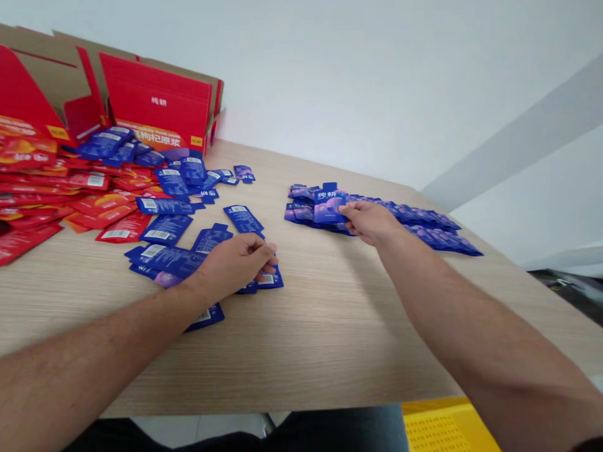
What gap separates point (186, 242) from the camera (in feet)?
1.088

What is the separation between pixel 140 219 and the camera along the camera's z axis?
0.323 m

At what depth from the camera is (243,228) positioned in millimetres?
417

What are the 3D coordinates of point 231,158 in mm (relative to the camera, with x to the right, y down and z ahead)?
(-291, -371, 766)

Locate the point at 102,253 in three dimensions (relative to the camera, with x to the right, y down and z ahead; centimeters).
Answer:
(-31.2, 5.8, 25.0)

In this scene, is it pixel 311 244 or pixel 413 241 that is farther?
pixel 311 244

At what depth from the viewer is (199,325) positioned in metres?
0.230

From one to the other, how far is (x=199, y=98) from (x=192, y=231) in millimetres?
404

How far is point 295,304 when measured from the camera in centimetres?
32.3

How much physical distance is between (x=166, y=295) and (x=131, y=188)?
0.330 metres

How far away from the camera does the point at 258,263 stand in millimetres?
240

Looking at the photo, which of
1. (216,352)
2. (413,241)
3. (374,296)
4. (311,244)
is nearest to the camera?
(216,352)

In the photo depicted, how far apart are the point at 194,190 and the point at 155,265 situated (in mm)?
280

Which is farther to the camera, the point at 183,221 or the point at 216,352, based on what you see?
the point at 183,221

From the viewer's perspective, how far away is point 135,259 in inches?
10.16

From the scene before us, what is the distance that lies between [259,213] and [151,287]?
31.9 cm

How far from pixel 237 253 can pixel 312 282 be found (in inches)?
7.83

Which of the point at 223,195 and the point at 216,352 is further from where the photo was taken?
the point at 223,195

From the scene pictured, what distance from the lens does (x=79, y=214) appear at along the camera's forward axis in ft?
0.864

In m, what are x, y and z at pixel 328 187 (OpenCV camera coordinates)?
(0.055, -0.116, 0.465)

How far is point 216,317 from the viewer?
25.0 cm

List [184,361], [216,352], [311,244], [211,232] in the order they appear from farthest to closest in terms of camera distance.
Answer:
[311,244] → [211,232] → [216,352] → [184,361]

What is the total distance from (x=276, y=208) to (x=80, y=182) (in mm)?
420
